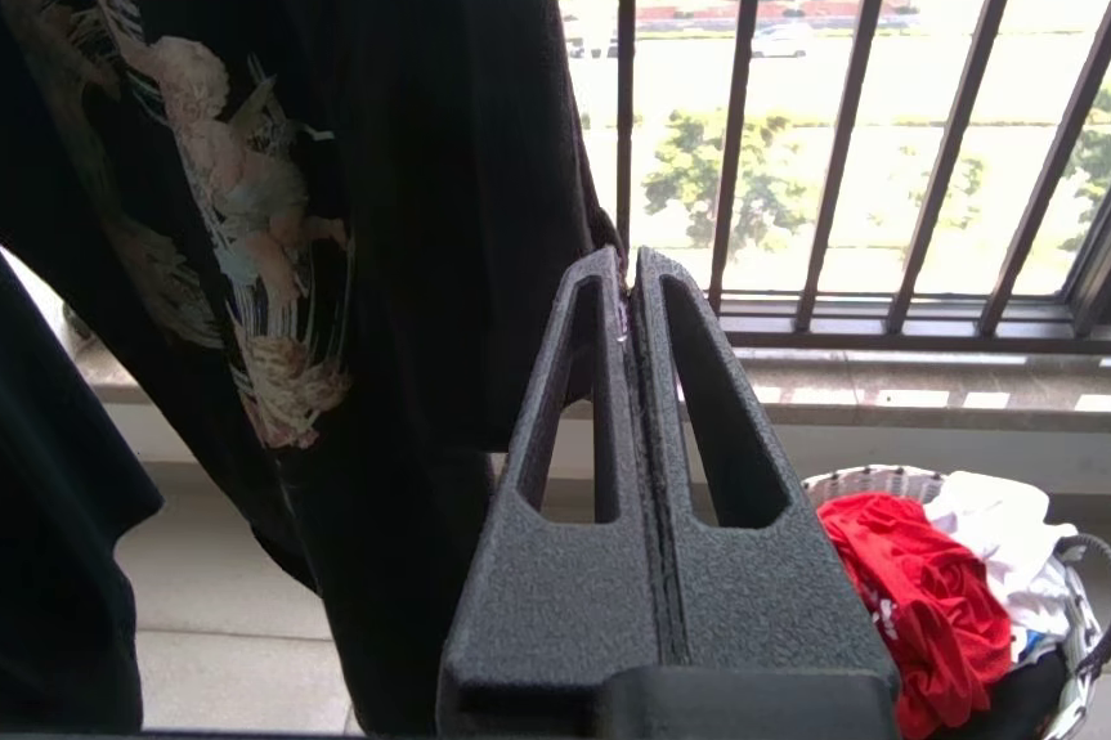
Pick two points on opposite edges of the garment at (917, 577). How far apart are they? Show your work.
Actual size ~ 24.1 cm
Opposite edges: (885, 493), (969, 716)
Size in the image = sqrt((969 - 885)**2 + (716 - 493)**2) = 238 px
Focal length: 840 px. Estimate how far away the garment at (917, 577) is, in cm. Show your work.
Depth = focal length * actual size / size in the image = 840 * 24.1 / 238 = 85.1 cm
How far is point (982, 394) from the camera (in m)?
1.12
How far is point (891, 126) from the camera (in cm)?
97.8
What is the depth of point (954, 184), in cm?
103.2
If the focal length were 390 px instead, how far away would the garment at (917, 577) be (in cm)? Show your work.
Depth = focal length * actual size / size in the image = 390 * 24.1 / 238 = 39.5 cm
